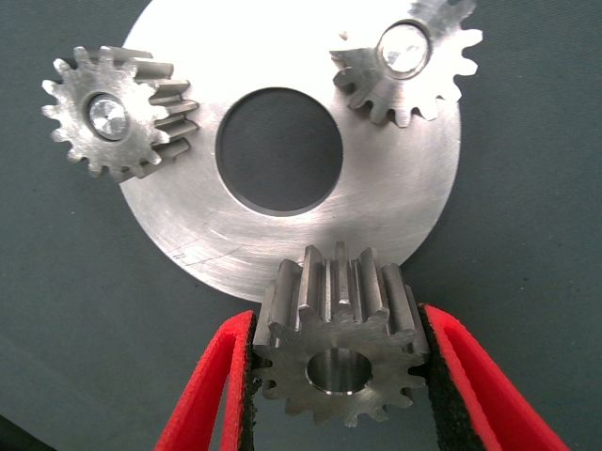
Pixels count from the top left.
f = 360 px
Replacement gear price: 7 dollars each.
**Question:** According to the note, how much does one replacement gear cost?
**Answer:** One replacement gear costs 7 dollars.

**Question:** Tell me the distance from the camera to the spot at [35, 171]. Use cm. Answer in a sentence.
**Answer:** The distance from the camera to the spot at [35, 171] is 15.6 cm.

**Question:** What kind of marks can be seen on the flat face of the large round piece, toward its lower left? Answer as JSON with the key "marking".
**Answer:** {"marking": "fine scratches"}

**Question:** Let me know the depth of the spot at [220, 152]. Use cm. Answer in a sentence.
**Answer:** The spot at [220, 152] sits 14.3 cm from the camera.

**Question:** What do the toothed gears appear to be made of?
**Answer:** Metal, probably steel

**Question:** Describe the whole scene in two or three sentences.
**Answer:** A gripper with red and black fingers holds a toothed silver gear with a hole through its middle. Beyond it, a round silver piece with a large central hole lies on a dark surface, with two more gears mounted near its edge.

**Question:** Let me know the depth of the disc at [310, 235]. Use cm. Answer in a sentence.
**Answer:** The disc at [310, 235] lies at roughly 14.9 cm from the camera.

**Question:** What's the depth to the spot at [347, 75] in cm? Answer in a sentence.
**Answer:** From the viewpoint of this photo, the spot at [347, 75] is 10.1 cm away.

